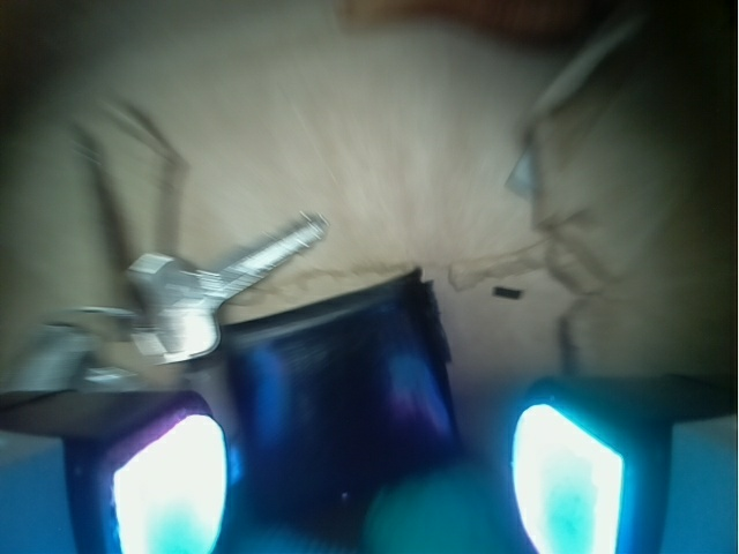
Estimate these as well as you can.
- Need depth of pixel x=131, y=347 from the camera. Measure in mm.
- About 107mm.
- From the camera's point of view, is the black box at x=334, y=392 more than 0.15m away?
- No.
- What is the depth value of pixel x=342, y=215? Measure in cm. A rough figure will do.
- About 10cm.
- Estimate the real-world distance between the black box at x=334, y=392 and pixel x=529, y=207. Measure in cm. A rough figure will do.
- About 7cm.
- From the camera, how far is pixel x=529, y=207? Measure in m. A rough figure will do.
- About 0.10m.
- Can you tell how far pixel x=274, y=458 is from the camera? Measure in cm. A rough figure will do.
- About 10cm.
